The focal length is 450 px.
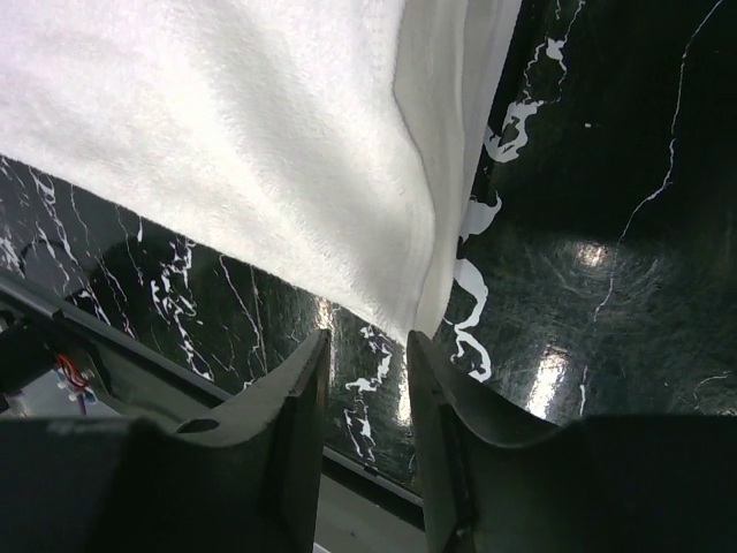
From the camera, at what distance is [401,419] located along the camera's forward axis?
0.258 m

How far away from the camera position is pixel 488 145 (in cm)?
15.3

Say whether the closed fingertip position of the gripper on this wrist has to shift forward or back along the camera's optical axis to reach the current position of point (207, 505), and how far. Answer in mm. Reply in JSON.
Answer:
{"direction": "back", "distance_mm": 99}

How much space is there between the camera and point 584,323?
169 millimetres

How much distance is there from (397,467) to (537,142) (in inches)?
8.58

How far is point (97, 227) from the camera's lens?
325 mm

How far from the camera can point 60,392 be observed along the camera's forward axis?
0.591 metres

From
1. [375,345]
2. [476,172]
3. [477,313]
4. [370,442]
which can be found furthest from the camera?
[370,442]

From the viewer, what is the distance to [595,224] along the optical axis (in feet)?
0.488

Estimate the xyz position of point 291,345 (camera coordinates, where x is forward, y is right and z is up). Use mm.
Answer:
(275, -50, -39)

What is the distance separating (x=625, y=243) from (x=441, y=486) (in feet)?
0.356

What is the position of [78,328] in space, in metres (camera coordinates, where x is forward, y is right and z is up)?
(0.449, -0.296, -0.048)

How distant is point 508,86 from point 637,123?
0.039 meters

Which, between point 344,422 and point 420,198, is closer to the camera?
point 420,198

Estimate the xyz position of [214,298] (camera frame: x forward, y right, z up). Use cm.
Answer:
(29.2, -10.3, -1.1)

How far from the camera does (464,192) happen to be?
163 millimetres

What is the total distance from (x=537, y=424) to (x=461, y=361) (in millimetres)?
139

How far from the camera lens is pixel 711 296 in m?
0.142

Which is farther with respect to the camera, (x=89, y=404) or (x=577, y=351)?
(x=89, y=404)

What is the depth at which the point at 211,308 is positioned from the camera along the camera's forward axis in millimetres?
301

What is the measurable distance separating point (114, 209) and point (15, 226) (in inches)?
7.17

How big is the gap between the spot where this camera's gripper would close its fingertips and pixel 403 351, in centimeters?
8.2

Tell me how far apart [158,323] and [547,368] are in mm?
295

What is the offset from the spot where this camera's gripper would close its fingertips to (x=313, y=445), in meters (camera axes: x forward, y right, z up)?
(-0.041, -0.012, -0.020)

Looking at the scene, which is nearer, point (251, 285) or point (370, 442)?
point (251, 285)

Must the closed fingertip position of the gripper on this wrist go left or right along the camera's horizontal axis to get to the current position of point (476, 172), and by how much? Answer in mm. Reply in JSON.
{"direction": "right", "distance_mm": 38}

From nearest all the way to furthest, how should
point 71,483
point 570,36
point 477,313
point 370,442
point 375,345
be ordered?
point 71,483 → point 570,36 → point 477,313 → point 375,345 → point 370,442
